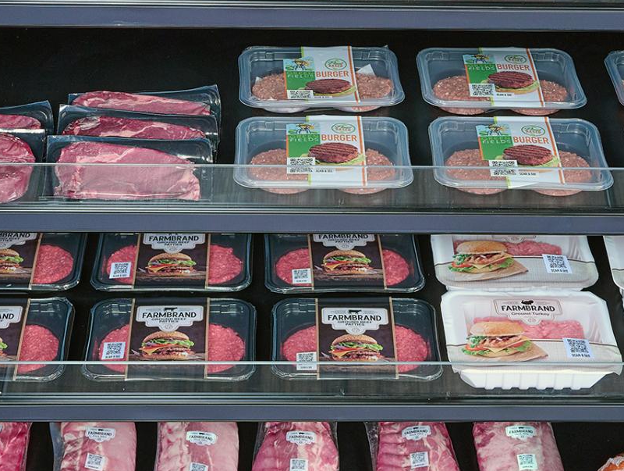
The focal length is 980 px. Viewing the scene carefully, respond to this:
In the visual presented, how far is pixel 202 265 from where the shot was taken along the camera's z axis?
102 inches

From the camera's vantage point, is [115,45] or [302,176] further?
[115,45]

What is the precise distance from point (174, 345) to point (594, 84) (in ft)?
4.23

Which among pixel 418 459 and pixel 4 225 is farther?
pixel 418 459

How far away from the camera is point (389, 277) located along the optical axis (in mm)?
2551

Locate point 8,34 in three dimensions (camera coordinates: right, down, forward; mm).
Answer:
(-802, -531, 2605)

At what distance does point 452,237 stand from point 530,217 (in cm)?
50

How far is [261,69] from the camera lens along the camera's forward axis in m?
2.55

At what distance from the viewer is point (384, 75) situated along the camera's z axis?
99.8 inches

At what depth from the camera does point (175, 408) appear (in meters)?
2.27

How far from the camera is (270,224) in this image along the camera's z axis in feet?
6.95

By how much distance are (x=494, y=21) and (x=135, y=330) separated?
45.8 inches

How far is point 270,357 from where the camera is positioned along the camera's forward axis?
94.1 inches

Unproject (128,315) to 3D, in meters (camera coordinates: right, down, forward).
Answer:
(-0.46, 0.20, 2.49)

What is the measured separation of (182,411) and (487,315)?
795mm

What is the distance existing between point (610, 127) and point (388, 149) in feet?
1.88

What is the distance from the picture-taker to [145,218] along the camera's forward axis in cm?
210

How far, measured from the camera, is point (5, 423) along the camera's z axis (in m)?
2.62

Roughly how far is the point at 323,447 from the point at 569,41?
1294 mm

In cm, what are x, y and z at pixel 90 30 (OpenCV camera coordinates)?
(-60, -55, 266)

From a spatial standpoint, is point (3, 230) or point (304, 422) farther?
point (304, 422)
